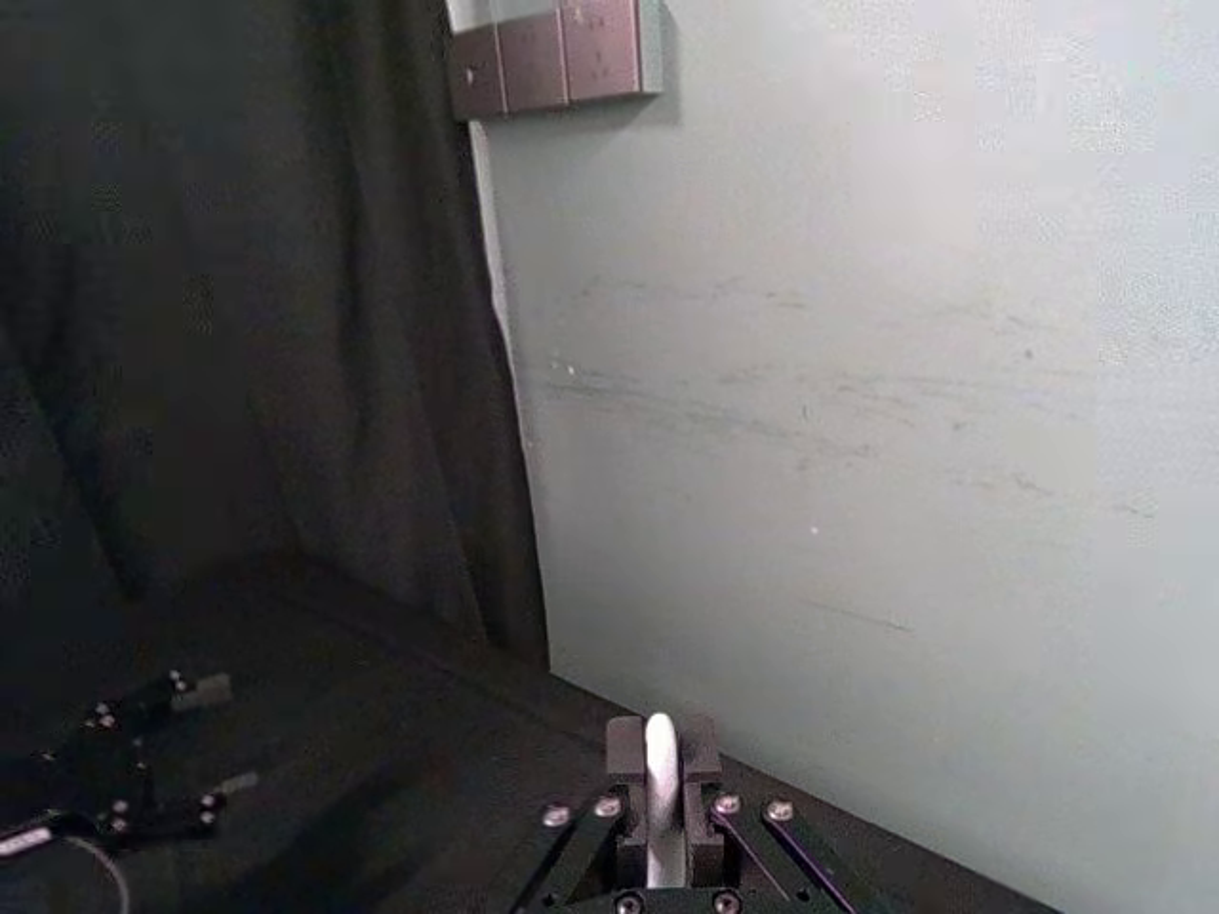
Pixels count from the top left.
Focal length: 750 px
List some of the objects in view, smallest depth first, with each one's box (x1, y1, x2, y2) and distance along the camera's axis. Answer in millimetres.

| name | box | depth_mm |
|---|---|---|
| wall switch panel | [450, 0, 663, 120] | 734 |
| black curtain | [0, 0, 547, 695] | 828 |

